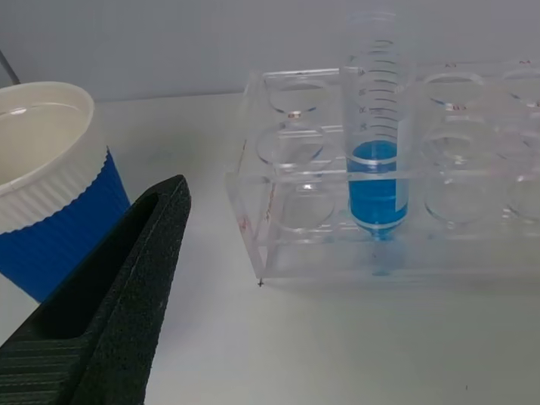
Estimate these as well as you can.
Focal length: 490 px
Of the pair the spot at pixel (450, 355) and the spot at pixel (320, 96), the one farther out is the spot at pixel (320, 96).
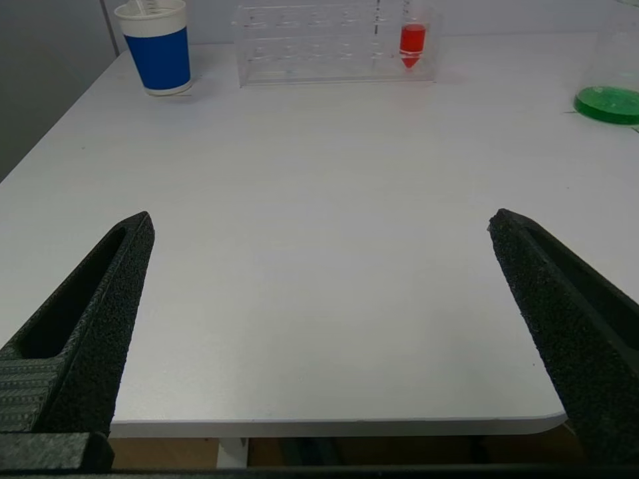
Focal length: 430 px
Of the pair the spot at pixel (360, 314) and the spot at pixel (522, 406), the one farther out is the spot at pixel (360, 314).
